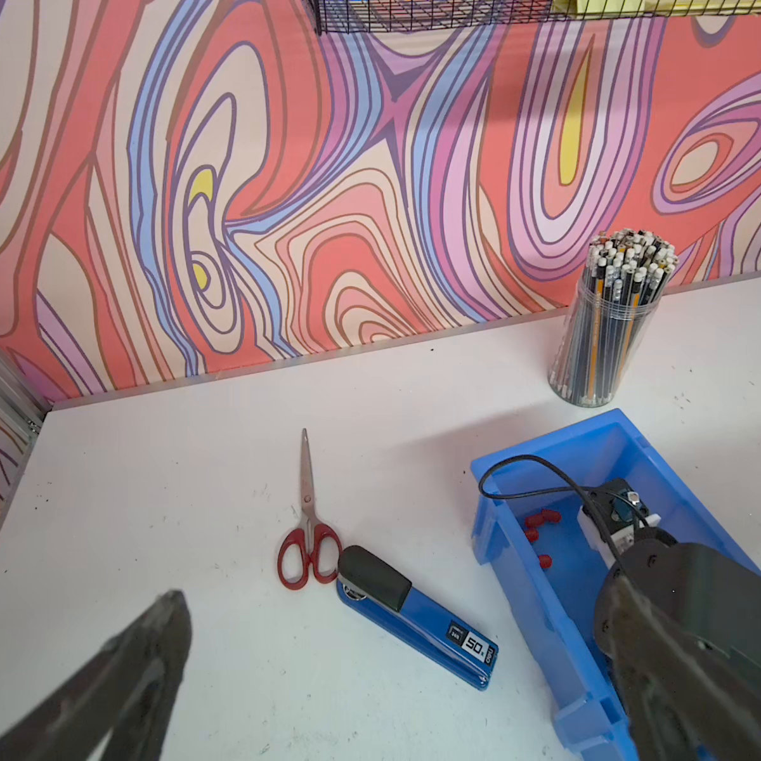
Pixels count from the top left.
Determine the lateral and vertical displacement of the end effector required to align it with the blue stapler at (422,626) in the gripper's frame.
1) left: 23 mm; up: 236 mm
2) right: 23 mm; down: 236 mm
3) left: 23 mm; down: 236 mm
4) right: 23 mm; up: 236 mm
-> 2
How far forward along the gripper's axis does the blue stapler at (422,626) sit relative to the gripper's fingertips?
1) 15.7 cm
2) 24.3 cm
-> 1
